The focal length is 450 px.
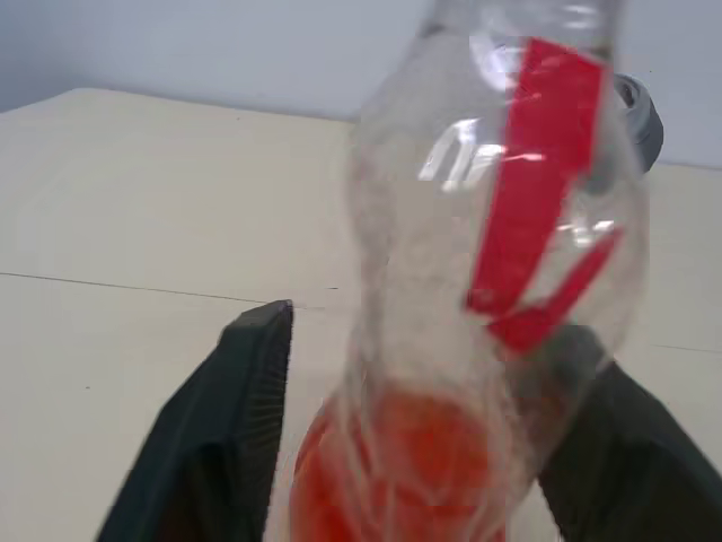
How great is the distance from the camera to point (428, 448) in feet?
0.247

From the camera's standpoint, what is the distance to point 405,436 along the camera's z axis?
0.077m

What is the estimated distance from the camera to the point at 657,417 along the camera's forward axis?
0.075m

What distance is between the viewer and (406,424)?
79 millimetres

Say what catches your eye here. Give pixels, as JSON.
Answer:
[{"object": "bottle", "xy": [496, 294]}]

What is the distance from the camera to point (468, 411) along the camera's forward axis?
0.077 meters

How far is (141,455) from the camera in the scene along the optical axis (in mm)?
61
